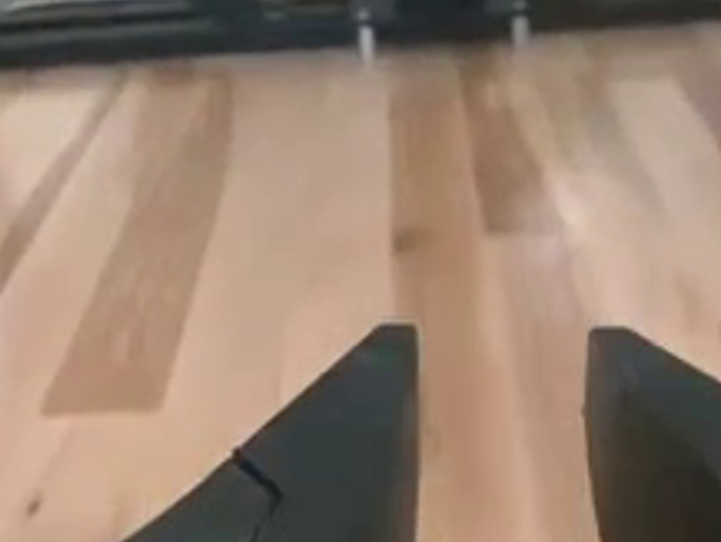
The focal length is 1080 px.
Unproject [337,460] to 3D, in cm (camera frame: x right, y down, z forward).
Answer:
(-0.1, 1.3, 7.6)

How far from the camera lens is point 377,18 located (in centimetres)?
73.8

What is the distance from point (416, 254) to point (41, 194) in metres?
0.22

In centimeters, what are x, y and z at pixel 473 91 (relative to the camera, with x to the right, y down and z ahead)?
(7.1, -11.2, 66.3)

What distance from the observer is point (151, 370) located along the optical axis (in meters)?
0.43

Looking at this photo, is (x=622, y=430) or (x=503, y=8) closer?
(x=622, y=430)

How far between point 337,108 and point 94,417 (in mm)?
299

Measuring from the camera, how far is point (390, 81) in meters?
0.69

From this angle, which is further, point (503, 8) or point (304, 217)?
point (503, 8)

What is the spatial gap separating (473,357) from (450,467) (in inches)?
2.52

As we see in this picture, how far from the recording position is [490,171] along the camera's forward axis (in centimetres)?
56.3

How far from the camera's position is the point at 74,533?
1.180ft

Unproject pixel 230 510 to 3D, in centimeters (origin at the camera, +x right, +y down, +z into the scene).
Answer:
(-0.8, 1.5, 6.9)

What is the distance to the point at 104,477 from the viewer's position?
381 millimetres

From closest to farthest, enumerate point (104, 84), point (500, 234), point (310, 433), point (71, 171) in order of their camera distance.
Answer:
point (310, 433), point (500, 234), point (71, 171), point (104, 84)

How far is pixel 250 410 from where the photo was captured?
16.01 inches

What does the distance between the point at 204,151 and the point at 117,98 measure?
119 mm

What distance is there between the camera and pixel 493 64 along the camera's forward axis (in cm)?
70.2

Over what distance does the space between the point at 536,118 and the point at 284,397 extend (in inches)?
11.05

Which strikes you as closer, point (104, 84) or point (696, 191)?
point (696, 191)

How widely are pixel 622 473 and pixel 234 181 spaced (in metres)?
0.49

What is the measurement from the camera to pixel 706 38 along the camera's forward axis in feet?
2.35

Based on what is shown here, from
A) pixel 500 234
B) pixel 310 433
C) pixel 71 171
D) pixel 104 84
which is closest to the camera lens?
pixel 310 433
